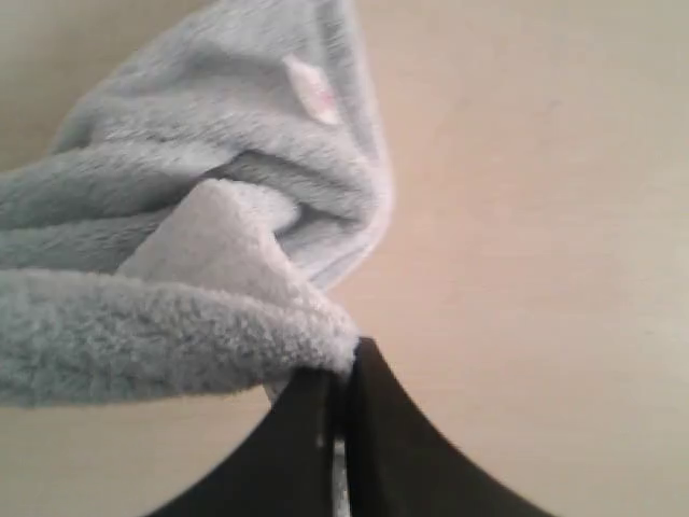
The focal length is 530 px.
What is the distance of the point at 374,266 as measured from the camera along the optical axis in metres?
0.285

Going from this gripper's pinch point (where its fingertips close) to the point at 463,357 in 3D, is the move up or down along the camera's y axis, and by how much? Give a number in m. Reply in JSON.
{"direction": "down", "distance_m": 0.037}

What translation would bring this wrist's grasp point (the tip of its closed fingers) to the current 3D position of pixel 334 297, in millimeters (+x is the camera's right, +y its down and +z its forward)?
(-4, 2, 161)

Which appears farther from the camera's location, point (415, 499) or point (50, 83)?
point (50, 83)

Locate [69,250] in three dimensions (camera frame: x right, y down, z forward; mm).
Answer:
(-109, 6, 213)

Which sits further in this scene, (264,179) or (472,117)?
(472,117)

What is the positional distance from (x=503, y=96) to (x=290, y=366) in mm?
236

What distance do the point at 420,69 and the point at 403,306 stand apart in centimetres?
12.7

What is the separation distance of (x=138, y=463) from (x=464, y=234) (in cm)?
20.6

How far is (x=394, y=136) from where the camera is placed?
282mm

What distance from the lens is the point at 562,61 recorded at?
0.296m

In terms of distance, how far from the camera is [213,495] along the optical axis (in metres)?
0.062

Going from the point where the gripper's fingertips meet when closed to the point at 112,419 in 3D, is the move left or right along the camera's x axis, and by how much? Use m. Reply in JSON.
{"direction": "left", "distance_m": 0.113}

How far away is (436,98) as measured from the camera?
0.935ft

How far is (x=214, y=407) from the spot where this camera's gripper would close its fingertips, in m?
0.175

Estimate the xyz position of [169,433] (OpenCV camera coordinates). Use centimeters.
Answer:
(-8.7, 10.0, 26.8)

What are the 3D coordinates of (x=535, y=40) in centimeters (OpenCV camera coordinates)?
(10.5, -10.6, 29.2)

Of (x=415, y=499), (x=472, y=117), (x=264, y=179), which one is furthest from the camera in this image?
(x=472, y=117)

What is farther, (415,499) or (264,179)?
(264,179)

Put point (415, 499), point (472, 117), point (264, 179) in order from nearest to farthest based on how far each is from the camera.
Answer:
point (415, 499) → point (264, 179) → point (472, 117)

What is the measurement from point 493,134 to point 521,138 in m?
0.017

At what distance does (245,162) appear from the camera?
237 millimetres

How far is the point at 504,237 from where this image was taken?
29.9 centimetres

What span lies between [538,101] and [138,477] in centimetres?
28.8

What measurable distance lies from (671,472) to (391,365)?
193mm

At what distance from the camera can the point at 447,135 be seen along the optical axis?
288mm

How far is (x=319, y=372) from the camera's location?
9.8cm
